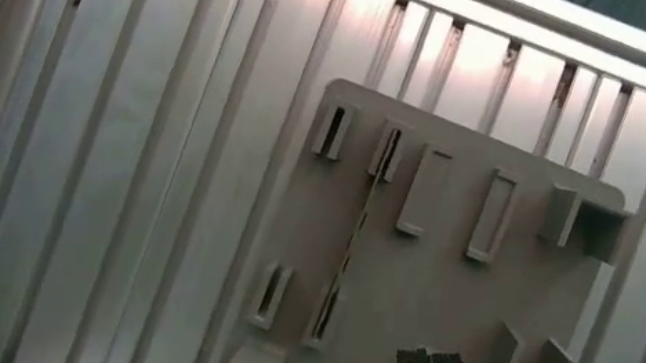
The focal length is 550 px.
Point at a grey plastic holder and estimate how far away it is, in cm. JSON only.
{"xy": [420, 232], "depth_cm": 34.0}
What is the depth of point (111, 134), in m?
0.351
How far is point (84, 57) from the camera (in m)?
0.350
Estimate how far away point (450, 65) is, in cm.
35.8
